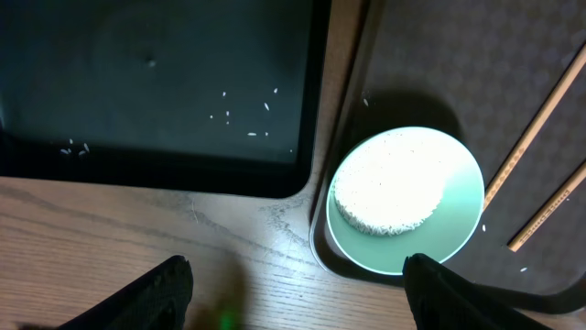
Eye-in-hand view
- If air were blown at the black tray at pixel (121, 69) from the outside inward toward the photo's middle, which way would the black tray at pixel (121, 69) be pushed, left or right?
(A) left (B) right
- B
- In a left-to-right mirrored copy of this picture, which half holds the part of the pale-green bowl at pixel (438, 238): left or right?
(A) left (B) right
- A
